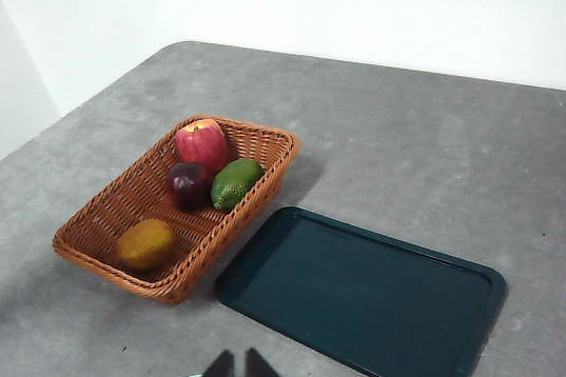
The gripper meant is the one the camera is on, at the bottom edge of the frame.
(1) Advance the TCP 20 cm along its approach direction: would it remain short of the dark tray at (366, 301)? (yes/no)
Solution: yes
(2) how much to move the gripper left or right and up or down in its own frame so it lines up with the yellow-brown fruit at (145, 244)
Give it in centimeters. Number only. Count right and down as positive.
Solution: [-10.3, 11.5]
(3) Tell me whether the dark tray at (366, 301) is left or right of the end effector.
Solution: right
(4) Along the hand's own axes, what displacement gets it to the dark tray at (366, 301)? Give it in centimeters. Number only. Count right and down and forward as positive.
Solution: [13.2, 15.2, 33.0]
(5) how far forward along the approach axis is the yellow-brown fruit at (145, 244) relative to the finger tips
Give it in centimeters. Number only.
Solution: 39.9
